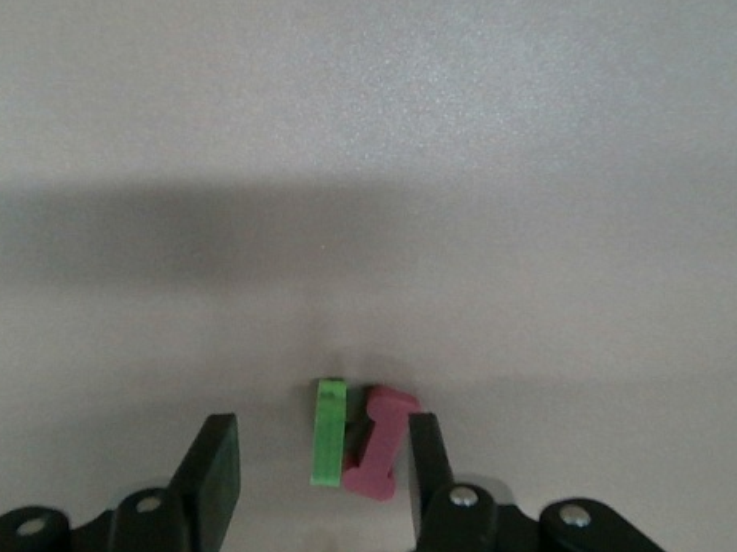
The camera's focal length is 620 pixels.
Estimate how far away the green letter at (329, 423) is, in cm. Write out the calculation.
Real size ≈ 2.8 cm
Edge pixels: (326, 485), (332, 380)
Apparent size = √((332 - 326)² + (485 - 380)²) = 105 px
Distance = focal length · real size / apparent size = 620 · 2.8 / 105 = 16.5 cm
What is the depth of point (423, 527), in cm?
10.6
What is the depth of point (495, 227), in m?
0.18
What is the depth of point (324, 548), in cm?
19.1
